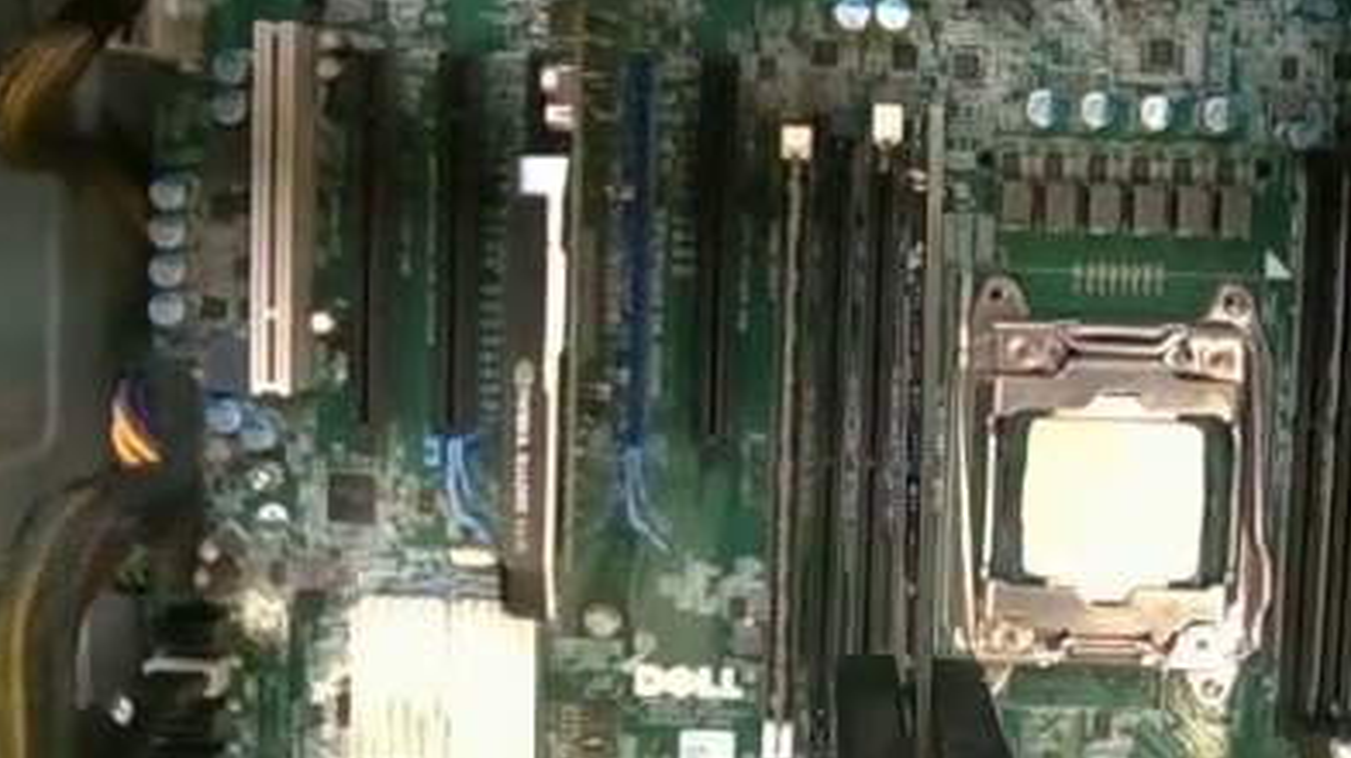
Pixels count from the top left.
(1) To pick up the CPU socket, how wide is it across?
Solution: 7.2 cm
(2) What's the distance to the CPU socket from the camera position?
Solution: 32.1 cm
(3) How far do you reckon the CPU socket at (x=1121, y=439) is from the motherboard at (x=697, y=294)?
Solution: 10.6 cm
